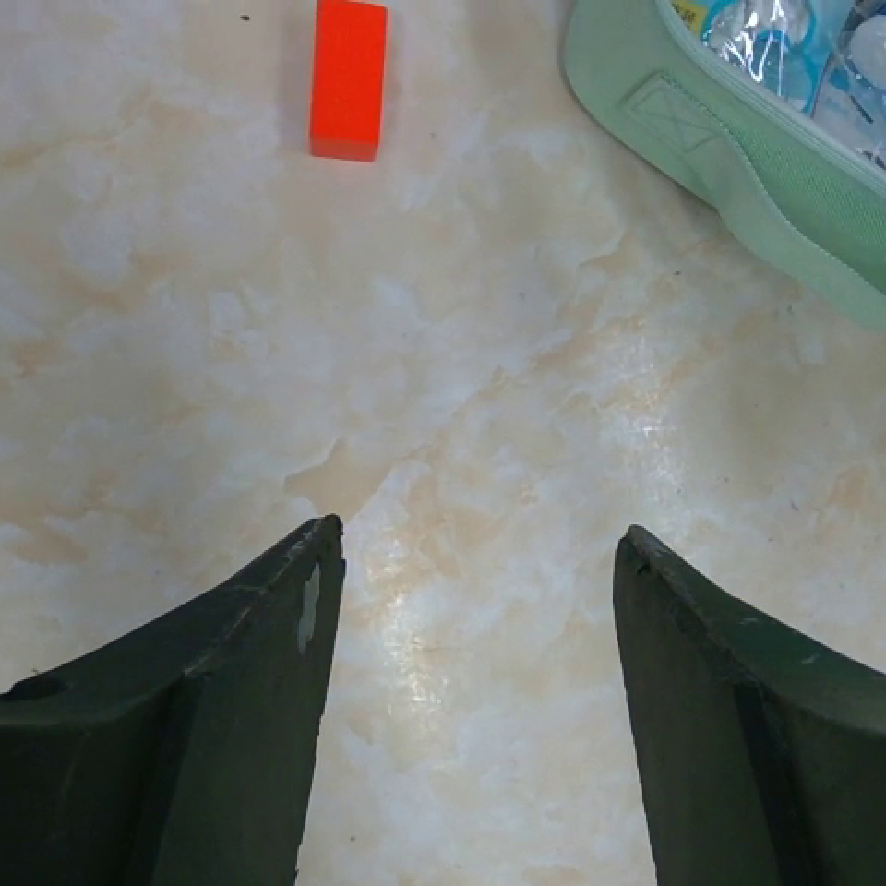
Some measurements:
1. If the two vertical halves of the frame changed places, would the medicine kit be found to the right of the centre line?
no
2. Would 'it's to the left of the orange block near (349, 78)' be a correct hint for locating the medicine kit in this photo?
no
